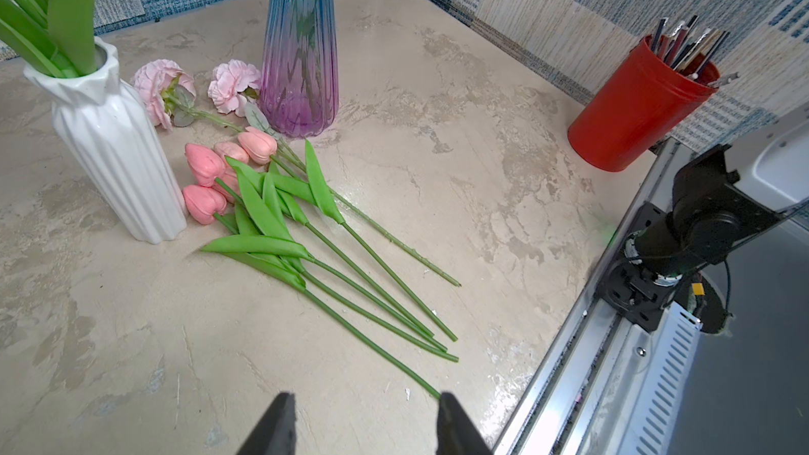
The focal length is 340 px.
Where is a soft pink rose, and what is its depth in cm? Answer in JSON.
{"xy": [237, 77], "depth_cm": 44.4}
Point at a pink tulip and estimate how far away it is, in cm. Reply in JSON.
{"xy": [203, 202], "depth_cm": 35.1}
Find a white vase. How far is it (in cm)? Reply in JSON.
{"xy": [101, 123], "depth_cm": 23.5}
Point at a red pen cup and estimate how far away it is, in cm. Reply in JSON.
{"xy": [647, 97], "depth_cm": 45.6}
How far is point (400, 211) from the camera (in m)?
0.43
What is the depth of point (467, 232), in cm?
43.3
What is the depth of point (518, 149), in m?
0.54
